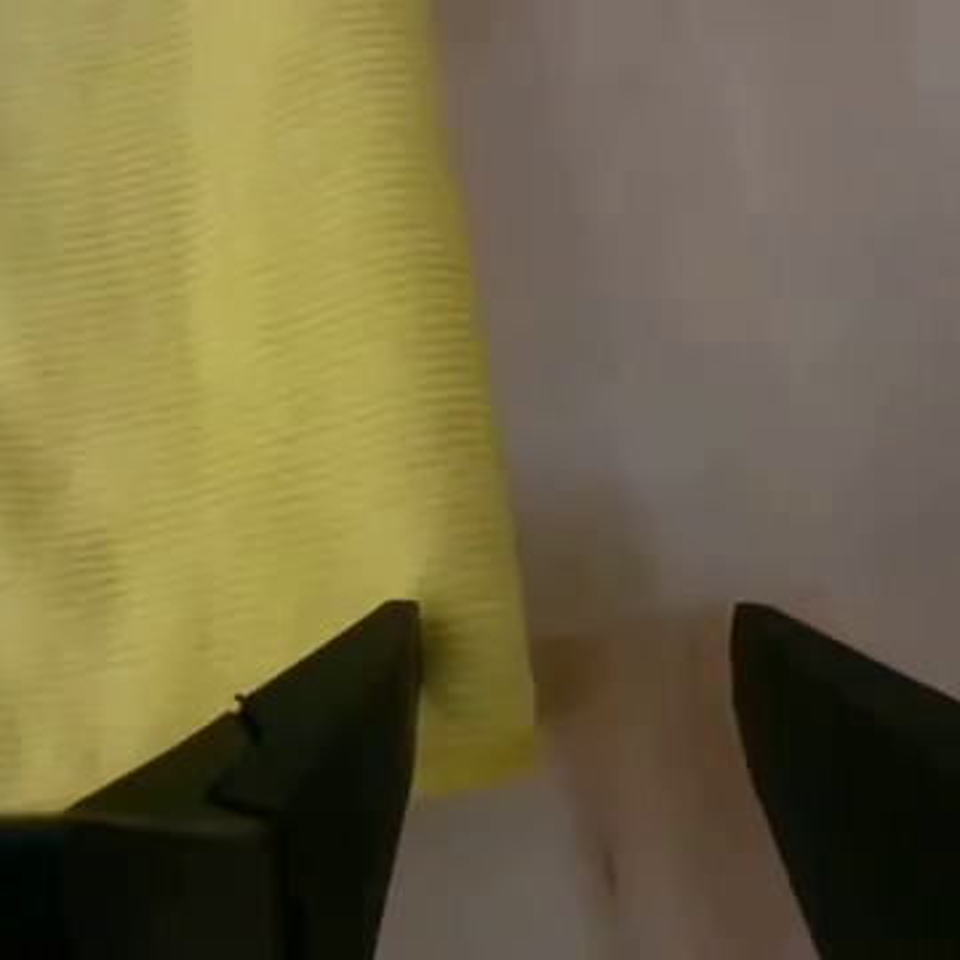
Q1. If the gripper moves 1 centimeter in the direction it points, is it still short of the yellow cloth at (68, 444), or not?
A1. yes

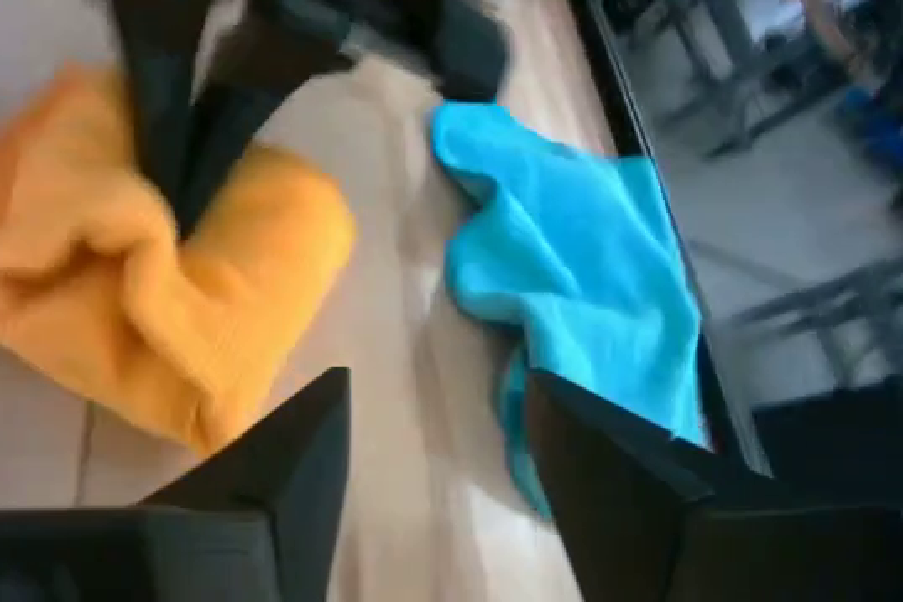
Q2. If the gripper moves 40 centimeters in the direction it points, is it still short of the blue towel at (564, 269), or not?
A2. no

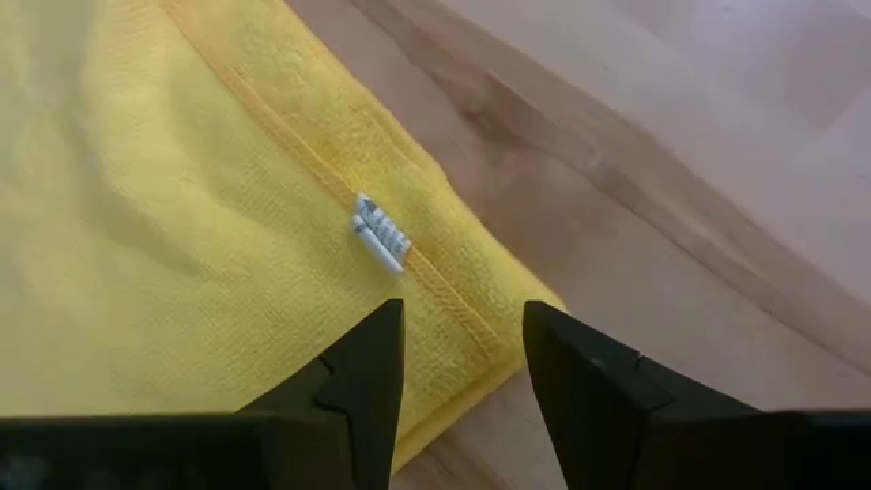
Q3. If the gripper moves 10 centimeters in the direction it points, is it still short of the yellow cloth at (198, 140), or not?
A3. no

